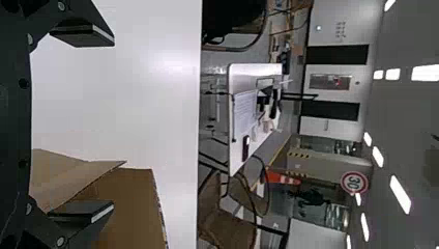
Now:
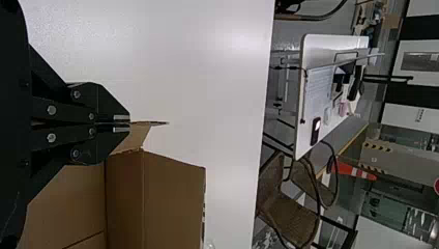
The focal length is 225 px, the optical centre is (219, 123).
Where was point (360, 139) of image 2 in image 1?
[285, 149]
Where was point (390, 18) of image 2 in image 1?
[297, 47]
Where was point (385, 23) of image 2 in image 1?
[294, 50]
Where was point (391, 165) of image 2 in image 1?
[311, 169]
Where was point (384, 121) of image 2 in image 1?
[302, 132]
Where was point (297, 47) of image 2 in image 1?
[224, 71]
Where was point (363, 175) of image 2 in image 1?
[290, 181]
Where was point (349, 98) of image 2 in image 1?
[271, 116]
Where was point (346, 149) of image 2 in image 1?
[275, 159]
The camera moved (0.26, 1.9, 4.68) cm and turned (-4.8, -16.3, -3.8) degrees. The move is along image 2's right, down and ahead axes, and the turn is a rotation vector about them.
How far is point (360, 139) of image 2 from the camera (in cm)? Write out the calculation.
Match in image 1: (285, 149)
Lens distortion: small
With the camera's turn undone = (285, 149) rotated by (4.8, 16.3, 3.8) degrees = (361, 139)
Shift in x = 361 - 360 = 1 px, too small to triangulate
Depth by eye ~ 694.2 cm
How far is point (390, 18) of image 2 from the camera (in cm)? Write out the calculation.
Match in image 1: (297, 47)
Lens distortion: small
With the camera's turn undone = (297, 47) rotated by (4.8, 16.3, 3.8) degrees = (391, 19)
Shift in x = 391 - 390 = 1 px, too small to triangulate
Depth by eye ~ 479.1 cm
